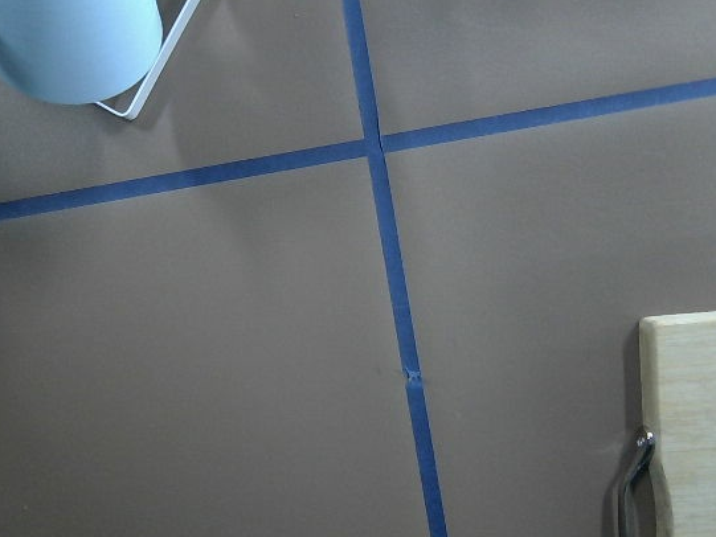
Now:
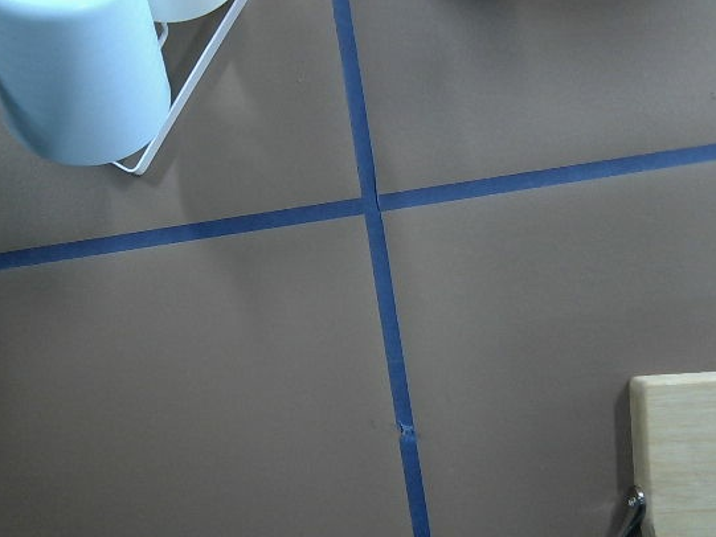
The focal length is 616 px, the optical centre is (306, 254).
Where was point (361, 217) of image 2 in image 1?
[364, 159]
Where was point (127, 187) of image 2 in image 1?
[119, 132]
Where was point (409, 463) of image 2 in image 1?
[416, 409]
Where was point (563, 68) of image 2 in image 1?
out of view
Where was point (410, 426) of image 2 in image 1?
[417, 372]
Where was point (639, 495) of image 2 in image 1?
[648, 435]
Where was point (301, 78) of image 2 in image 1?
[298, 13]
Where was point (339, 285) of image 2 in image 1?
[342, 230]
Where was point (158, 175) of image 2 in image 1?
[151, 119]
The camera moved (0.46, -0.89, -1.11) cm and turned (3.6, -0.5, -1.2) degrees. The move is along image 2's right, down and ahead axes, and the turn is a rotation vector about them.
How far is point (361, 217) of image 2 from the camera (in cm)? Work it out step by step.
Same point in image 1: (364, 159)
Lens distortion: small
With the camera's turn undone = (364, 159) rotated by (-3.6, 0.5, 1.2) degrees = (371, 200)
Disparity in y = 200 - 217 = -17 px
Pixels from centre = 200 - 254 = -54 px
Depth = (focal length * move down - pixels from centre * move ahead) / disparity = (616 * (-0.89) - (-54) * (-1.11)) / (-17) = (-548.24 - 59.94) / (-17) = -608.18 / (-17) = 35.8 cm
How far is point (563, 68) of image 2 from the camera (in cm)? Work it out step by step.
Same point in image 1: out of view, so can't triangulate
Depth: about 36.0 cm
